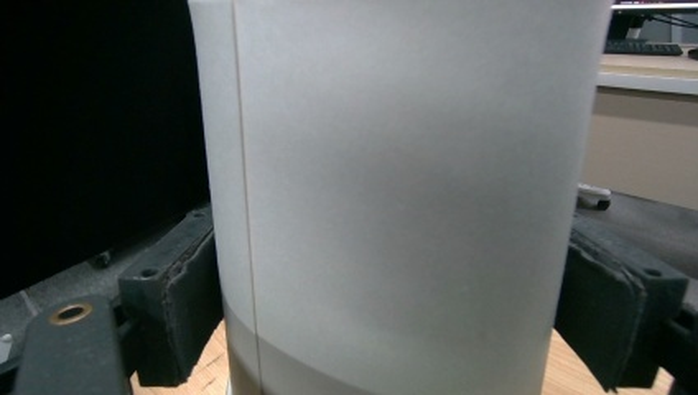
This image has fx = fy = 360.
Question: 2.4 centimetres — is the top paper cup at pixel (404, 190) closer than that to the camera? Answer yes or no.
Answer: no

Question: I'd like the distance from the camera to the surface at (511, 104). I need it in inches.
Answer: 2.0 inches

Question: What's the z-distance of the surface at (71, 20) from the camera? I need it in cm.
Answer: 92.4 centimetres

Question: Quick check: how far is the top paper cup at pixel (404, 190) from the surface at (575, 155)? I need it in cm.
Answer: 3.1 centimetres

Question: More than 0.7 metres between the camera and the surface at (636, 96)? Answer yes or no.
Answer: yes

